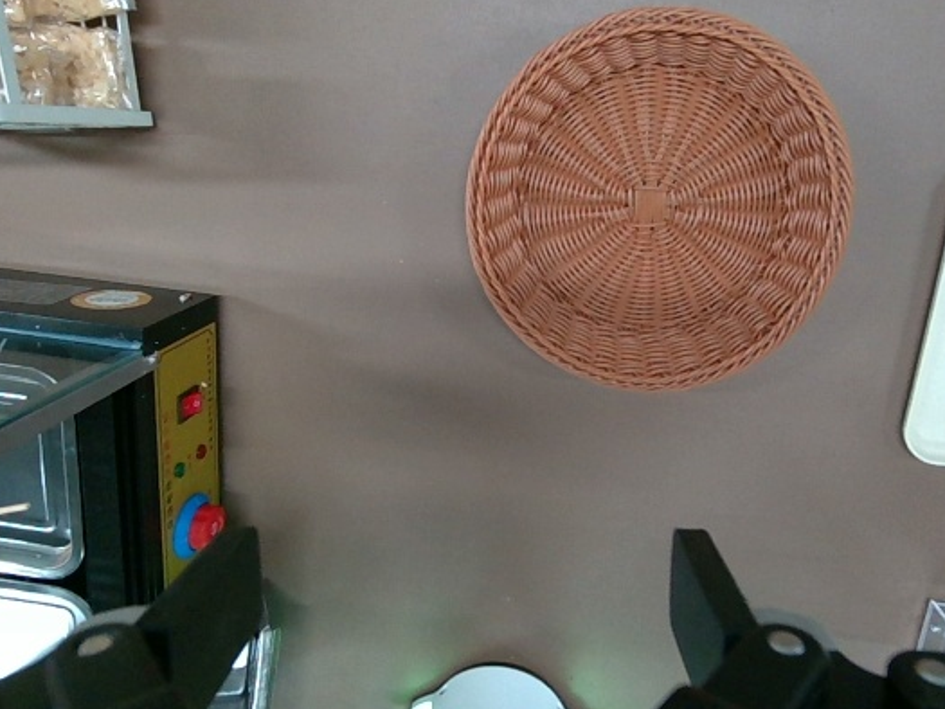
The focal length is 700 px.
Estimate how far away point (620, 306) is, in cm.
59.8
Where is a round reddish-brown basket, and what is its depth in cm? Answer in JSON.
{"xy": [659, 188], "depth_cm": 57.1}
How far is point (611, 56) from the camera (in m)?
0.530
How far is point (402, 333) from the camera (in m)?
0.640
